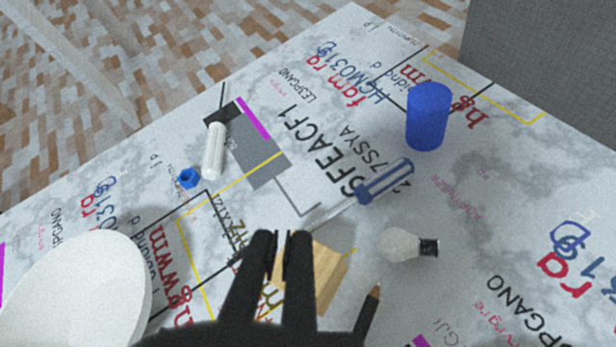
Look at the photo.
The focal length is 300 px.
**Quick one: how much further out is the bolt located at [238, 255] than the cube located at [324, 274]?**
5.5 centimetres.

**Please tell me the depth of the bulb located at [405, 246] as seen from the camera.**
21.3 centimetres.

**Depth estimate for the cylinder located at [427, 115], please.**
23.3 centimetres.

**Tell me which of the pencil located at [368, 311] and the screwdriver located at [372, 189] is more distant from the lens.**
The screwdriver.

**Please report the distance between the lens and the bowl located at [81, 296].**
27.2 centimetres.

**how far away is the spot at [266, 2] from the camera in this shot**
171.0 centimetres.

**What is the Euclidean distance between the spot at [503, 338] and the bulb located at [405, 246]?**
7.9 centimetres.

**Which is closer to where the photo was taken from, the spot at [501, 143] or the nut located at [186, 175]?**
The spot at [501, 143].

